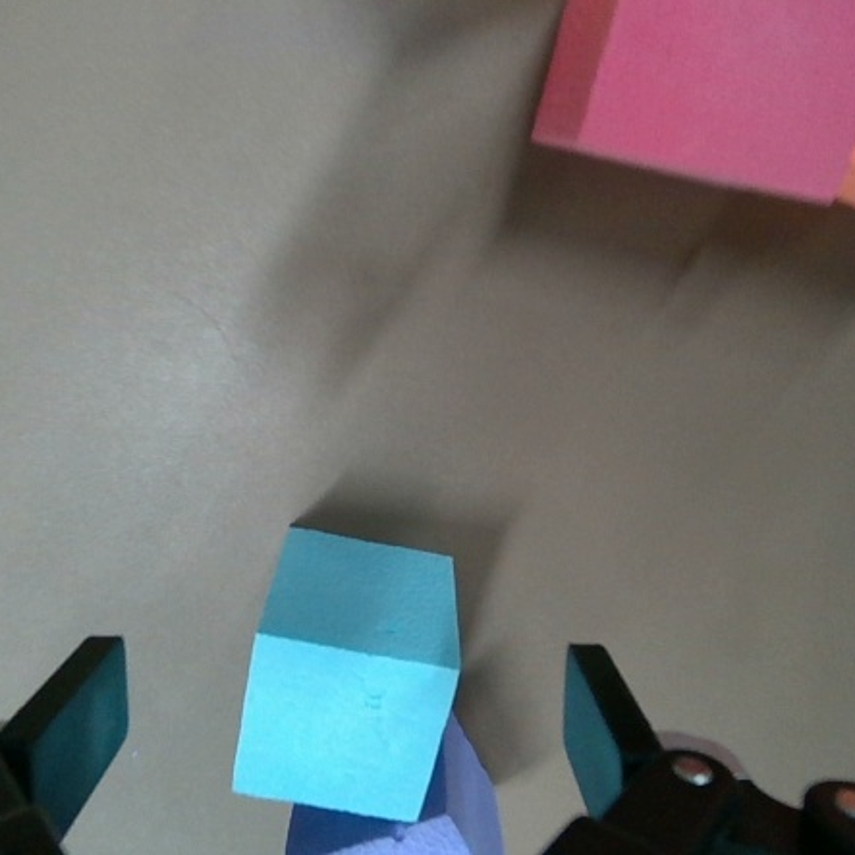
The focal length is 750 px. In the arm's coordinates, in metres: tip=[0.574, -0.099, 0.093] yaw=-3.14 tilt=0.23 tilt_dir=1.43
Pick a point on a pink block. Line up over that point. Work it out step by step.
Pink block: at (724, 55)
Spot straight below the gripper: (372, 493)
Offset right in the picture ~ 0.080 m
Offset up in the picture ~ 0.129 m
Picture right, in the arm's axes = (cos(yaw), sin(yaw)) = (cos(-3.14), sin(-3.14)) = (-1.000, -0.002)
Picture up, in the arm's axes = (-sin(yaw), cos(yaw)) = (0.002, -1.000)
Move = offset right * picture right + offset up * picture up = 0.080 * (-1.000, -0.002) + 0.129 * (0.002, -1.000) = (-0.080, -0.129) m
Goal = tip + move = (0.574, -0.099) + (-0.080, -0.129) = (0.494, -0.228) m
Distance to move = sqrt((-0.080)**2 + (-0.129)**2) = 0.152 m
Lined up before moving (within 0.02 m)? 0.152 >= 0.02, so no
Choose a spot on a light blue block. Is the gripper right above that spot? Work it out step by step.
Light blue block: at (356, 657)
Spot straight below the gripper: (372, 493)
Offset right in the picture ~ -0.002 m
Offset up in the picture ~ -0.022 m
Picture right, in the arm's axes = (cos(yaw), sin(yaw)) = (cos(-3.14), sin(-3.14)) = (-1.000, -0.002)
Picture up, in the arm's axes = (-sin(yaw), cos(yaw)) = (0.002, -1.000)
Move = offset right * picture right + offset up * picture up = -0.002 * (-1.000, -0.002) + (-0.022) * (0.002, -1.000) = (0.002, 0.022) m
Goal = tip + move = (0.574, -0.099) + (0.002, 0.022) = (0.576, -0.077) m
Distance to move = sqrt(0.002**2 + 0.022**2) = 0.022 m
Lined up (within 0.02 m)? 0.022 >= 0.02, so no
